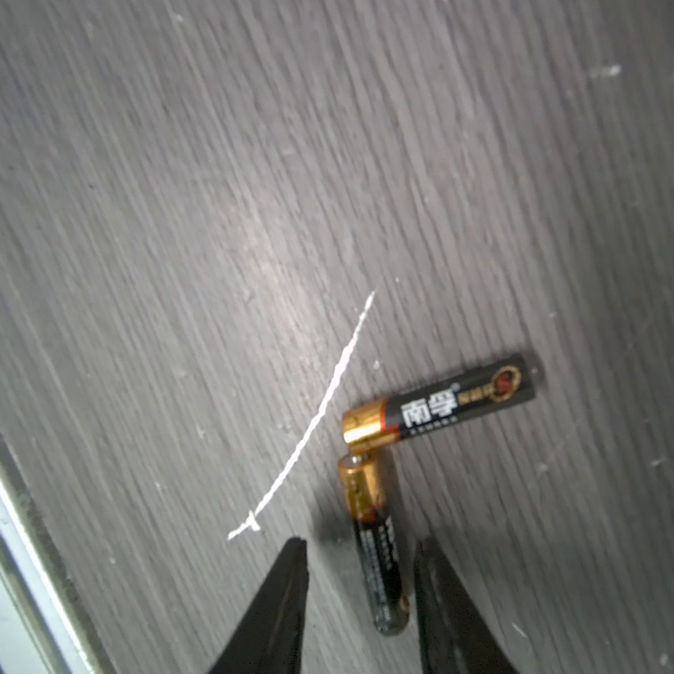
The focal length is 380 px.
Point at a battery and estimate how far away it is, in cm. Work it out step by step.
Location: (359, 467)
Edge pixels: (355, 454), (397, 633)
Size in the image = √((397 - 355)² + (633 - 454)²) = 184 px
Physical size ≈ 4.5 cm
Depth = focal length · physical size / size in the image = 380 · 4.5 / 184 = 9.3 cm
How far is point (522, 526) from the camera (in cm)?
9.4
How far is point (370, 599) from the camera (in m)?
0.10
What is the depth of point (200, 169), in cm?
9.4
